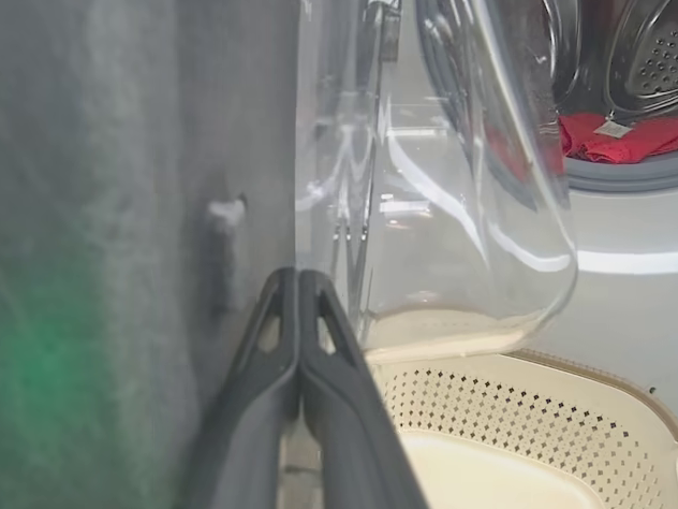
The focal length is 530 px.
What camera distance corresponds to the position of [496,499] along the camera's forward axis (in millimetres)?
556

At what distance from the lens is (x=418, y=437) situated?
589mm

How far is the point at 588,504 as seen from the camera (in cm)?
55.8

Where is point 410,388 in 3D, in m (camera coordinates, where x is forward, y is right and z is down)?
(0.563, 0.073, 0.139)

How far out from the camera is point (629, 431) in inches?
20.47

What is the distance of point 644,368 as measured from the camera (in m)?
0.556

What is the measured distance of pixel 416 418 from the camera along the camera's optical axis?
0.585 meters

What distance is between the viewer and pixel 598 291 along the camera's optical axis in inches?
20.38

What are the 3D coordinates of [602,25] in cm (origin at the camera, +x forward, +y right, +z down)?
(67.2, 33.1, -28.9)

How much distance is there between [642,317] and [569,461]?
0.169 m

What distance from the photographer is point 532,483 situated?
0.572 m

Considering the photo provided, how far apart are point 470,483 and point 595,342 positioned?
0.636ft

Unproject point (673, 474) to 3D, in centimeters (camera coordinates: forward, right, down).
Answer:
(47.2, 28.2, 18.6)

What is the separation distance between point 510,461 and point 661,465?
0.474 ft

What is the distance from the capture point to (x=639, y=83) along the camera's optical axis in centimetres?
68.8
